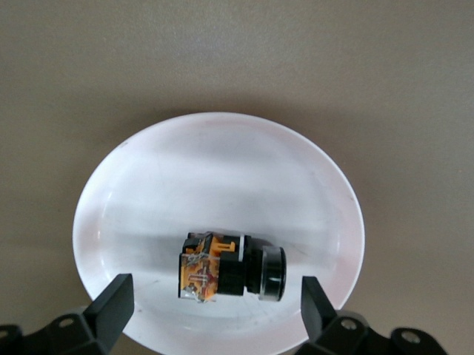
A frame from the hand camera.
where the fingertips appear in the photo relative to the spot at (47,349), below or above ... above
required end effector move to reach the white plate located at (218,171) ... left: 0.1 in / up: 2.4 in / forward: 1.0 in
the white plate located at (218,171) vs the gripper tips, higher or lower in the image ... higher
